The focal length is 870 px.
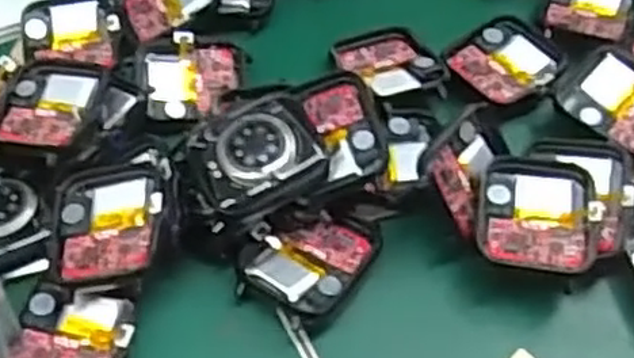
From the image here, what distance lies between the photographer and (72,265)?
27.6cm

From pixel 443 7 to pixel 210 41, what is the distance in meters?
0.102

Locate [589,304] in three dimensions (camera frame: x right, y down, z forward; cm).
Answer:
(9.0, 4.1, 29.7)

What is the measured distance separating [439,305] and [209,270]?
7.8 cm

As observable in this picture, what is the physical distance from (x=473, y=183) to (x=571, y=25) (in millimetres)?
98

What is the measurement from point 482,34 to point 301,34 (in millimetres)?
74

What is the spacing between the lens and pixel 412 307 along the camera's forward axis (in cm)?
29.3

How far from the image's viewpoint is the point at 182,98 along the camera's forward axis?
0.328 metres

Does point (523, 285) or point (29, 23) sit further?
point (29, 23)

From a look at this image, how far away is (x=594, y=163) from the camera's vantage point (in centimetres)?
30.6

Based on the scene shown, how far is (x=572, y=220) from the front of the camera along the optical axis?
0.961ft

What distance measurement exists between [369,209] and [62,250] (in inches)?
4.20

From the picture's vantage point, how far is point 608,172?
305 millimetres

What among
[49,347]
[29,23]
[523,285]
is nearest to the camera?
[49,347]

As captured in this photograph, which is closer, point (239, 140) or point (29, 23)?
point (239, 140)

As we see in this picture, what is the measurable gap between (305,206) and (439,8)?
12.7 centimetres

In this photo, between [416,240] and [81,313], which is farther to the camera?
[416,240]

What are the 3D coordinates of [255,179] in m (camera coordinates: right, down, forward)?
(-0.020, 0.000, 0.280)

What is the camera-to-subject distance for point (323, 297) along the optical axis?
0.281 metres

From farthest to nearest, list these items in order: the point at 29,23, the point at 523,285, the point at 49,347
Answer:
the point at 29,23, the point at 523,285, the point at 49,347

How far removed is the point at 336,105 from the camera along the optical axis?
29.9cm

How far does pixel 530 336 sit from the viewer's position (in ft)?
0.952

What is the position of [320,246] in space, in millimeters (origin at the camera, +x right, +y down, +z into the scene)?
(1, 22, 294)
